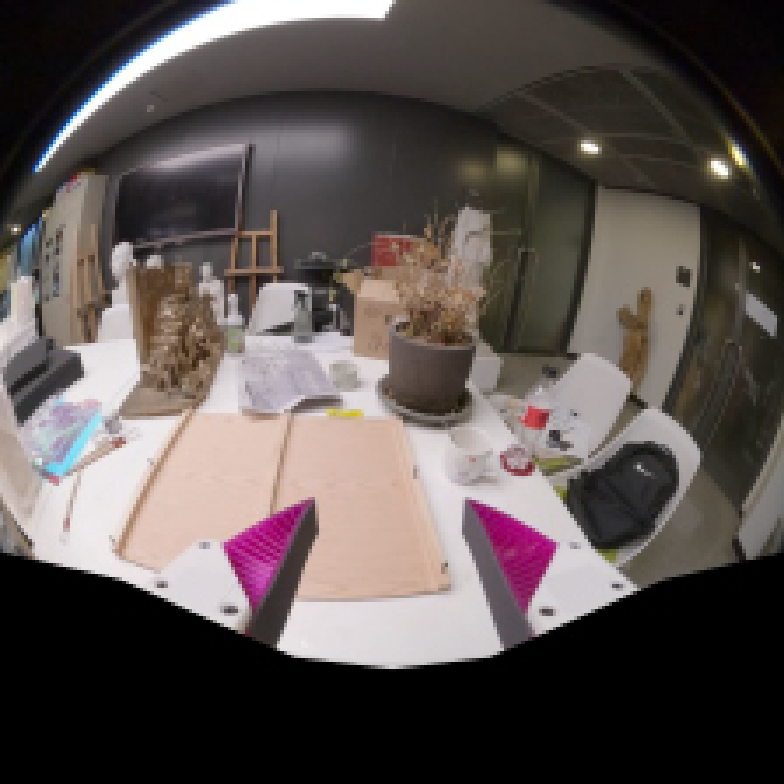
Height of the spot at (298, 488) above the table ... 0.000 metres.
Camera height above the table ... 0.427 metres.
